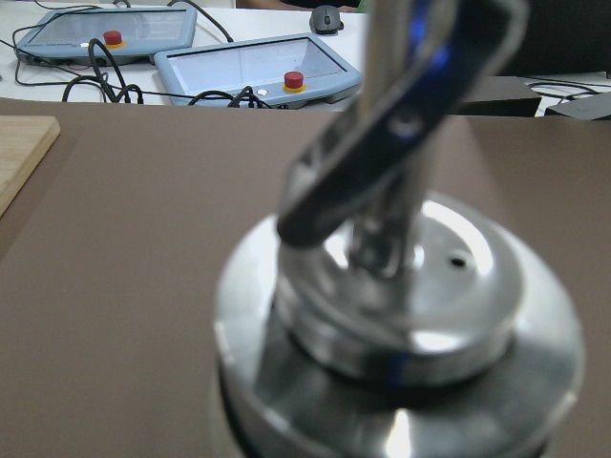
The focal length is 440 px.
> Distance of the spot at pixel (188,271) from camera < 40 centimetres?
yes
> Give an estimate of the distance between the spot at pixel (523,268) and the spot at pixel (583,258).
23.3 centimetres
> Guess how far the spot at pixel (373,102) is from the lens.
8.9 centimetres
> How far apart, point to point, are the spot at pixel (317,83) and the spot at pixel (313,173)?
61.0 centimetres
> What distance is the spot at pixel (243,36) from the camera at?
89.2 centimetres
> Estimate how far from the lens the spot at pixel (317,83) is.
67.3 centimetres
